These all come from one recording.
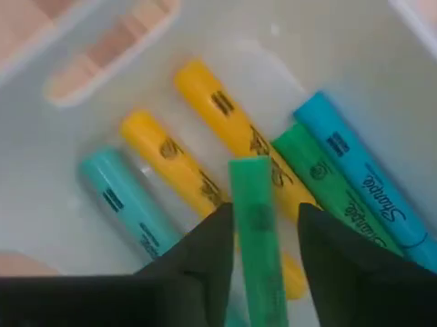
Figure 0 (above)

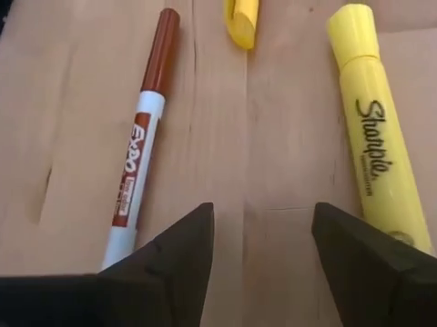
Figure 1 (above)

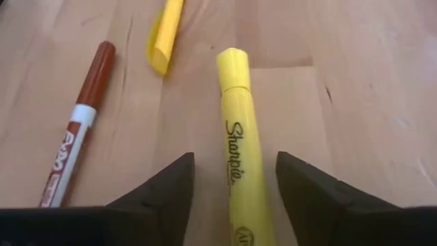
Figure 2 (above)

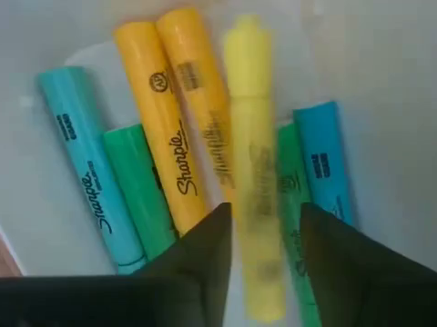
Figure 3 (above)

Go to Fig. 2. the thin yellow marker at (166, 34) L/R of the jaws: Left
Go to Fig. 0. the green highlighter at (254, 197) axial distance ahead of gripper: 1.6cm
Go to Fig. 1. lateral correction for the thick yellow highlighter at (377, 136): Right
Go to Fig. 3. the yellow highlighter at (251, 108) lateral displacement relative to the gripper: Left: 0.6cm
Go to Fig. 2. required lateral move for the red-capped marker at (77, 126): Left
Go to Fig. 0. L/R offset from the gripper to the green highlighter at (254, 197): Left: 0.4cm
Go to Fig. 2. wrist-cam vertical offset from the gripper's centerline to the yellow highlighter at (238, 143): Up: 1.3cm
